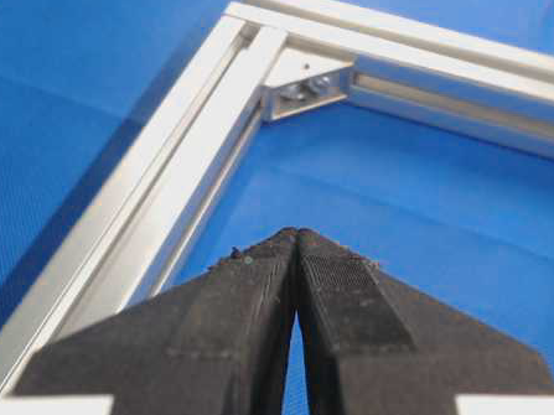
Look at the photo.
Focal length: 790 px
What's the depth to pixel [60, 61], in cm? 30.5 cm.
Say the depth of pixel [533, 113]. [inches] 10.9 in.
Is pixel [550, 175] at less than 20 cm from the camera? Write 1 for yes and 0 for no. 0
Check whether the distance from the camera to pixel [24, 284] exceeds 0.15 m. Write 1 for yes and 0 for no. 1
